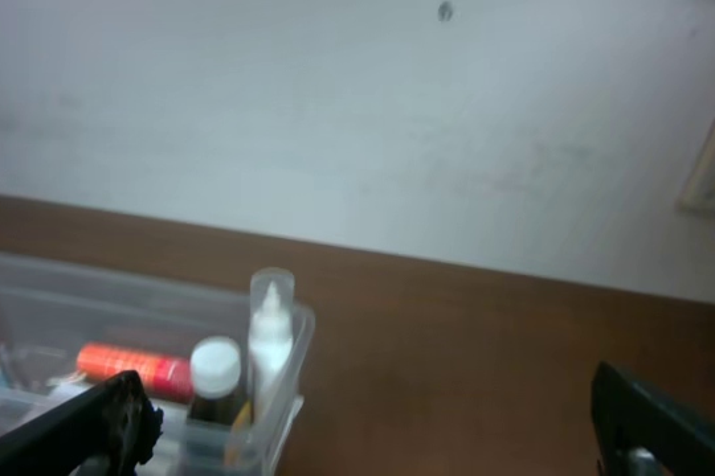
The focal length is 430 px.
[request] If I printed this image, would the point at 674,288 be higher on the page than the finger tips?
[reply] yes
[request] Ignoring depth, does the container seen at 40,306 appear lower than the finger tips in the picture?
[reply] no
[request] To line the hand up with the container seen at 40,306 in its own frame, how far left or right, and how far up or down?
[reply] left by 0.284m, down by 0.146m
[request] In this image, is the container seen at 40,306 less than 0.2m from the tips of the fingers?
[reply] no
